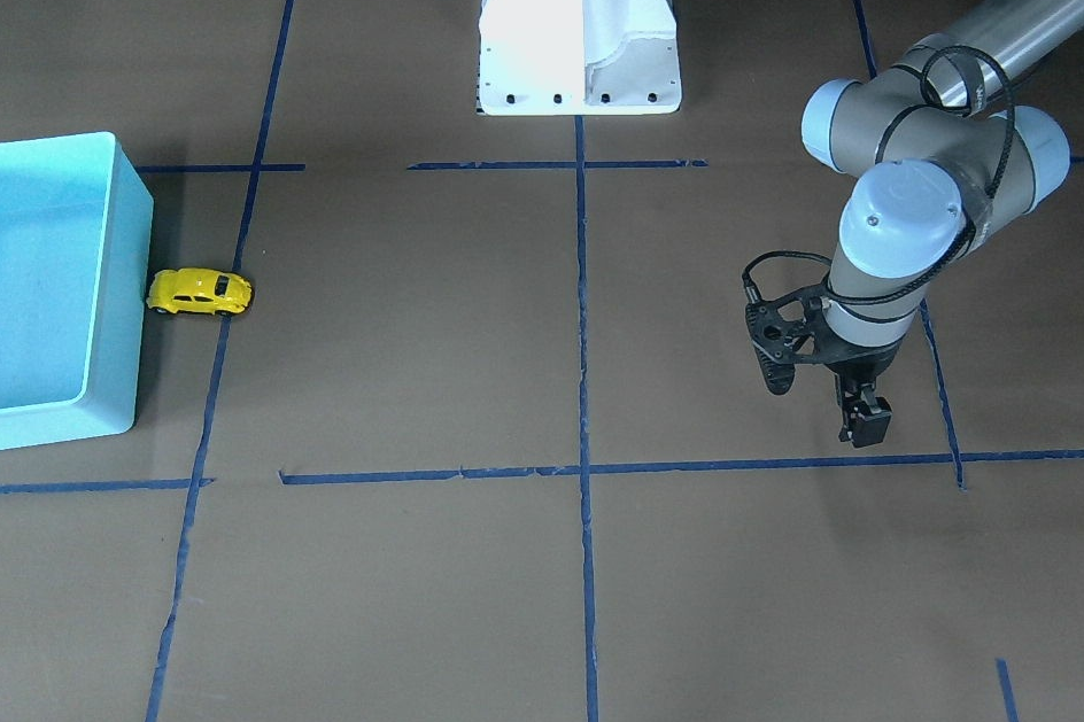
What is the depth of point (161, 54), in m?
1.036
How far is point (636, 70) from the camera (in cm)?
104.6
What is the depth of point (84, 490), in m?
0.803
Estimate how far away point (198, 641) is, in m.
0.752
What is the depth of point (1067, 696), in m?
0.760
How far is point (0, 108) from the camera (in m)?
0.989
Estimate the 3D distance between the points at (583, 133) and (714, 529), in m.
0.533
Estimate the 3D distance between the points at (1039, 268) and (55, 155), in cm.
113.8
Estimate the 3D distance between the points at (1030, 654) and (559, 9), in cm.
88.1
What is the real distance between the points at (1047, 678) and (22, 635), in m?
0.980
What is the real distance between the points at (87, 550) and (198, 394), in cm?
18.1
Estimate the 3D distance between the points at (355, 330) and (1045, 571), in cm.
77.8
